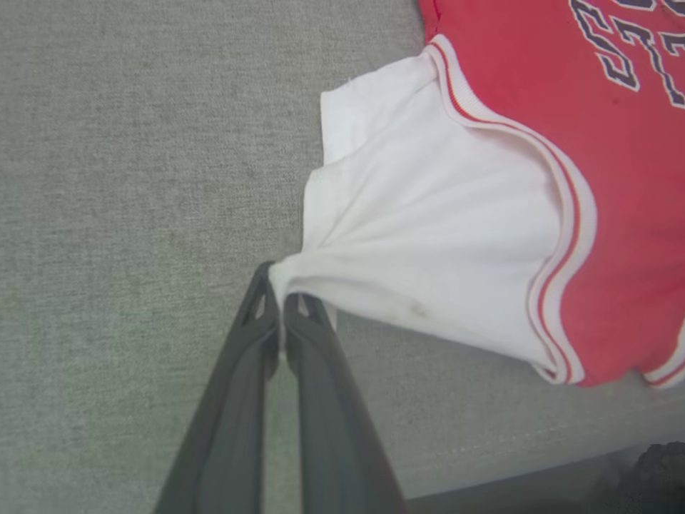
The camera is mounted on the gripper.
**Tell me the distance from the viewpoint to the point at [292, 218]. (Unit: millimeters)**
It's about 140mm away.

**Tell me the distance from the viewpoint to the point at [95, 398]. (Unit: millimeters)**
It's about 113mm away.

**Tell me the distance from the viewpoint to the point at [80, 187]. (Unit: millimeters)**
It's about 125mm away.

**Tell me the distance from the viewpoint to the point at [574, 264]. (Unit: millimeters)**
It's about 161mm away.

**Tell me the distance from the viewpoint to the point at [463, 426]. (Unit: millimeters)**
It's about 145mm away.

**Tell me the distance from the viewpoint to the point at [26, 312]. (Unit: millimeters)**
It's about 113mm away.

